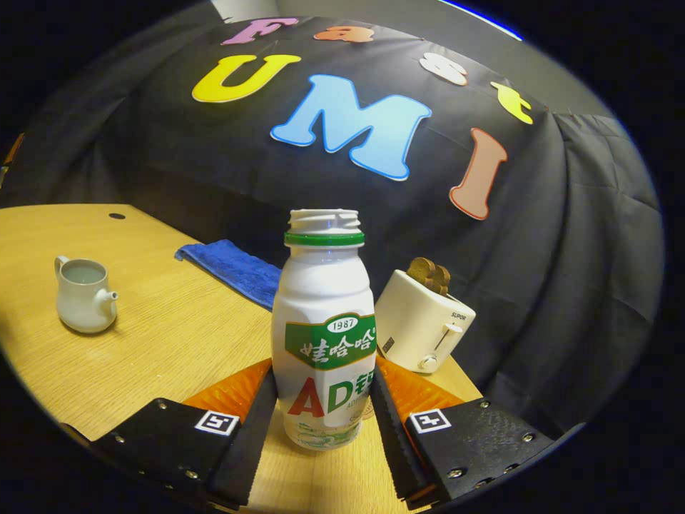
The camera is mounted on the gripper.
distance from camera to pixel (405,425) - 2.5 in
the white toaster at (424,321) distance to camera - 11.3 in
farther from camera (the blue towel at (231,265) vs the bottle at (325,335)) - The blue towel
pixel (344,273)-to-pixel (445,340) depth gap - 8.0 in
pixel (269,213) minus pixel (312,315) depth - 14.9 in
